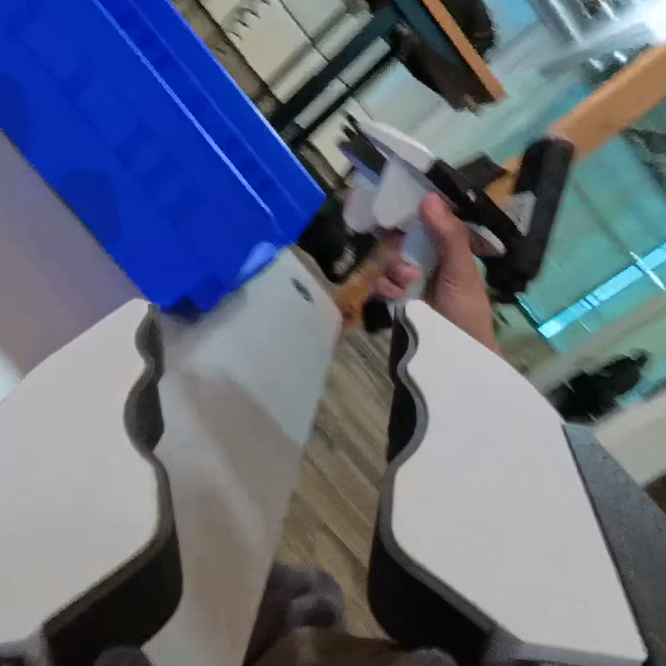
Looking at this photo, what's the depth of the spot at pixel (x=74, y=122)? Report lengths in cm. About 34.7 cm from the camera.
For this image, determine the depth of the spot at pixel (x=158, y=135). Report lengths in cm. 33.8 cm, roughly.
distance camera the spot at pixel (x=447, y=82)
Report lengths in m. It's roughly 2.030 m from the lens.
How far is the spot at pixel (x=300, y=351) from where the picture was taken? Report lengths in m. It's 0.553 m away.
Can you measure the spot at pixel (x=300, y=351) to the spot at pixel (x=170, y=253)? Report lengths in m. It comes to 0.213 m.
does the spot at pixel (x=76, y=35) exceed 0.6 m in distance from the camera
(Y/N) N
